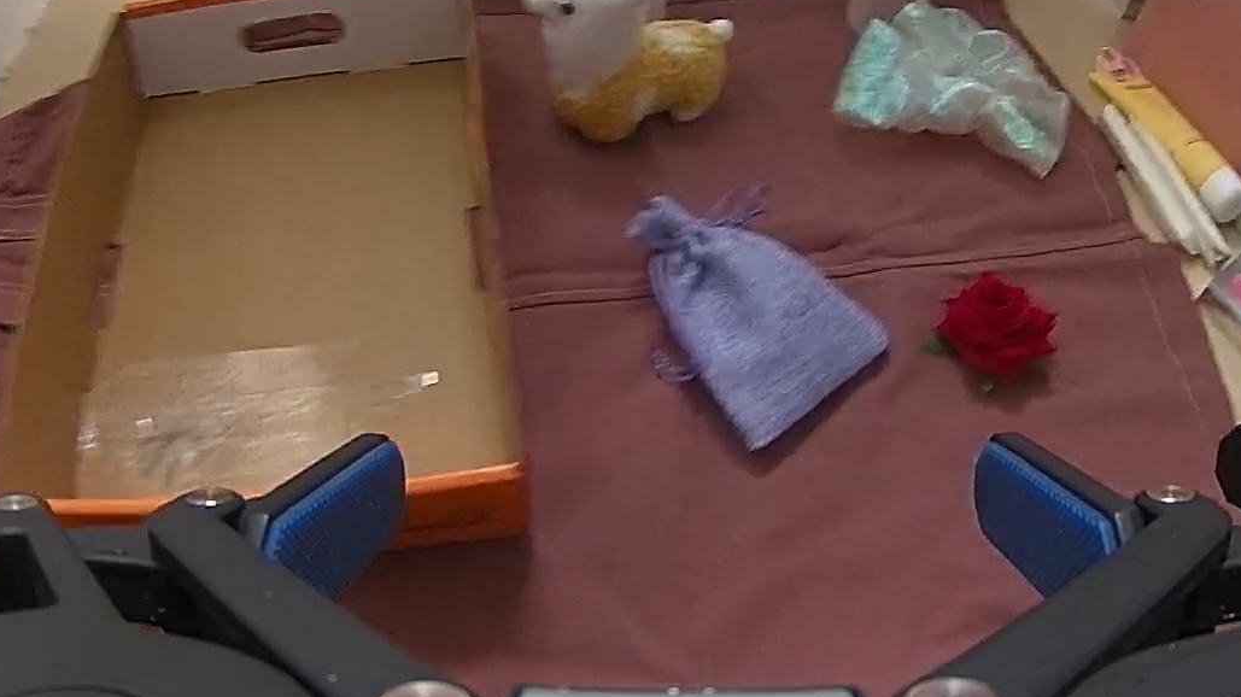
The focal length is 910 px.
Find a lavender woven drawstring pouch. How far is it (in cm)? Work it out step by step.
Pixel: (761, 326)
Edges: (653, 199), (825, 398)
Apparent span = √((825 - 653)² + (398 - 199)²) = 263 px
Physical span ≈ 12.7 cm
Depth = focal length · physical span / apparent span = 910 · 12.7 / 263 = 43.9 cm
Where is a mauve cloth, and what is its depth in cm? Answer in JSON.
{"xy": [674, 555], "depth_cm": 37.1}
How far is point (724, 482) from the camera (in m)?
0.396
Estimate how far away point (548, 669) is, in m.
0.331
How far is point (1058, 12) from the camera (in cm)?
68.2
